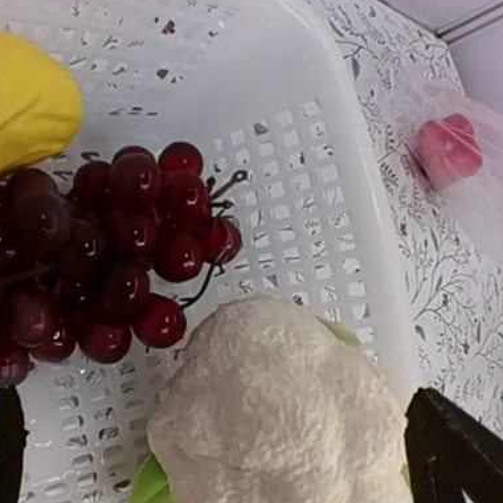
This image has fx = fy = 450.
the basket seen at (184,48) lateral side vs the fingertips: left
the cauliflower from gripper fingertips: 4.0 centimeters
Vertical gripper aim correction toward the basket (wrist cam): up
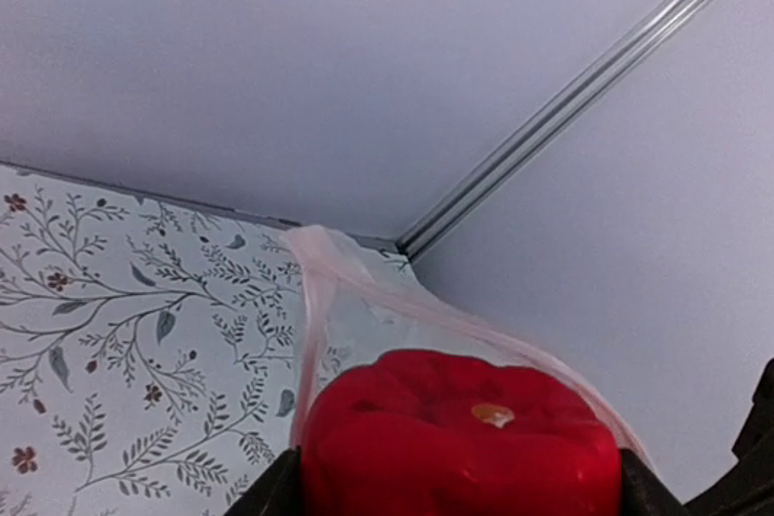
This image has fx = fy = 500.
the red pepper from gripper fingertips: 2.5 centimeters
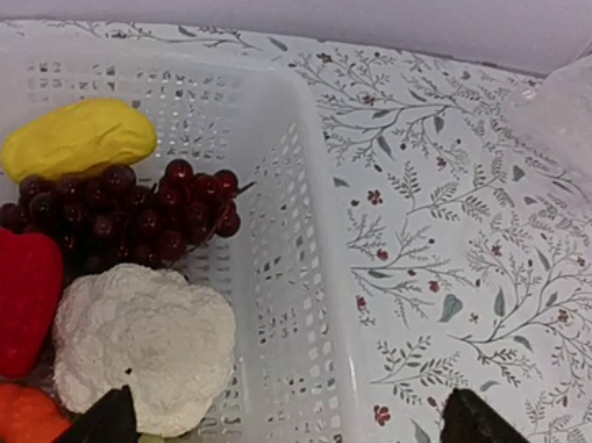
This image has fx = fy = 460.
the shiny red pepper from gripper fingertips: 21.3 centimeters
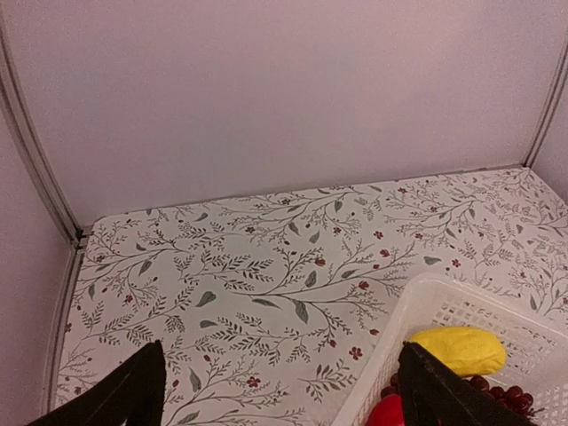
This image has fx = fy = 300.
the white basket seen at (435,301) from gripper fingertips: 27.5 centimeters
